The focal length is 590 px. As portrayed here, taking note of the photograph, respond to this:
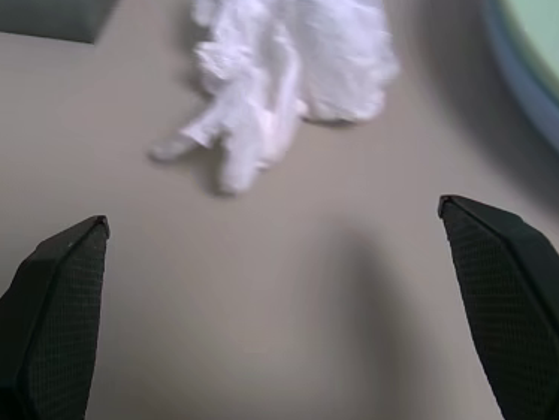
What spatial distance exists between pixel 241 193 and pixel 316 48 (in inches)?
1.89

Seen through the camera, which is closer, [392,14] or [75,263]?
[75,263]

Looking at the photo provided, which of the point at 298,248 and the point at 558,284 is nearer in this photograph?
the point at 558,284

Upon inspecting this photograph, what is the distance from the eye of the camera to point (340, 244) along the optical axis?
166 mm

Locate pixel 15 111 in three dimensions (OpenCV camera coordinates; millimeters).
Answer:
(-83, -31, 180)

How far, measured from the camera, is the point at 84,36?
0.200 metres

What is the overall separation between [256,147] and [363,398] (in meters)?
0.074

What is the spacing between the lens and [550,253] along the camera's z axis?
0.326ft

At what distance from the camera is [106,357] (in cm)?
14.1

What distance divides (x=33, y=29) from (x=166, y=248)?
10.4 centimetres

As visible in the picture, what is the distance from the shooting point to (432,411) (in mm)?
143

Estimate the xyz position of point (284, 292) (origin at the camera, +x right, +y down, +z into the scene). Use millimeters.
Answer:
(1, 21, 156)

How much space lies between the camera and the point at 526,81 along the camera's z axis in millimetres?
174

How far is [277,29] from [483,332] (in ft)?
0.351

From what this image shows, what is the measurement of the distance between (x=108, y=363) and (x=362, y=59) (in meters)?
0.109

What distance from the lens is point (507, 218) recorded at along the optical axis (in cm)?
11.0

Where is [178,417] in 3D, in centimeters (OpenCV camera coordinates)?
(-2.3, 4.8, 13.5)

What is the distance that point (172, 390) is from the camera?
0.453ft

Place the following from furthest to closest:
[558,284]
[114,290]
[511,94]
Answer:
[511,94] > [114,290] > [558,284]

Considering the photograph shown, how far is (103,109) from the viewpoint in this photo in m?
0.184

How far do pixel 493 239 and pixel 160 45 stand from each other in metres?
0.140

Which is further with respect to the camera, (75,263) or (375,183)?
(375,183)

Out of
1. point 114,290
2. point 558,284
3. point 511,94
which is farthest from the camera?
point 511,94
